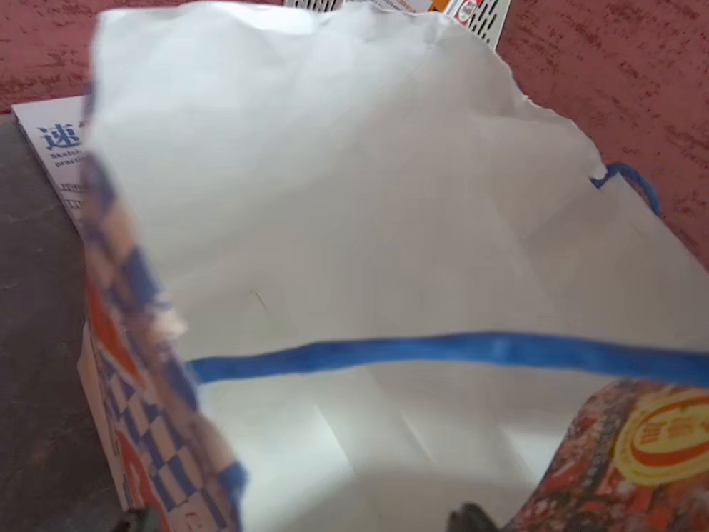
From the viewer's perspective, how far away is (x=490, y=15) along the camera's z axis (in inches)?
30.58

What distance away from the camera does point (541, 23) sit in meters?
0.772

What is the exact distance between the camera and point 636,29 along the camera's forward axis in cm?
69.3

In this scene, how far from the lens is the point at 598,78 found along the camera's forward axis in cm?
74.0

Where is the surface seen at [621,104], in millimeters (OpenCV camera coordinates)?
(376, -217, 730)

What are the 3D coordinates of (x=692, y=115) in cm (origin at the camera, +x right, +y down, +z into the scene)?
(43.6, -18.5, 67.8)

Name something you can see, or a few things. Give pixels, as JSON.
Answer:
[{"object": "bag", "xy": [164, 425]}]

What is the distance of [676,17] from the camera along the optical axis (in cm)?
66.3

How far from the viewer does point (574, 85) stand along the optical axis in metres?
0.764

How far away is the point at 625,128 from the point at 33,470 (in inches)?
31.65

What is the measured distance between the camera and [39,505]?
30.0 centimetres

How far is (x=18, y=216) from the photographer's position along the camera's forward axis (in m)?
0.420

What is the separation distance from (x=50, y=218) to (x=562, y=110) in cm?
73.0
